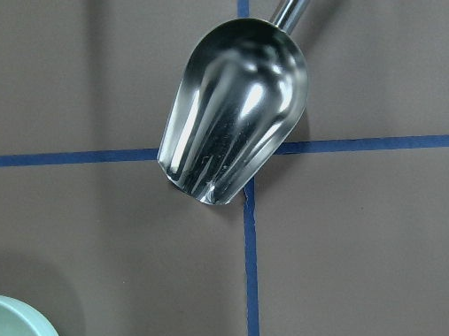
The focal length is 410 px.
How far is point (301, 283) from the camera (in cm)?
35.0
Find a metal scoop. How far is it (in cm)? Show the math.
Position in the image: (232, 111)
Edges: (206, 203), (267, 21)
Size in pixels = √((267 − 206)² + (203 − 21)²) = 192 px
Physical size ≈ 15.0 cm
Depth = focal length × physical size / size in pixels = 410 × 15.0 / 192 = 32.0 cm
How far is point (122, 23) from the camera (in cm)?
35.8
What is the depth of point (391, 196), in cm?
34.5
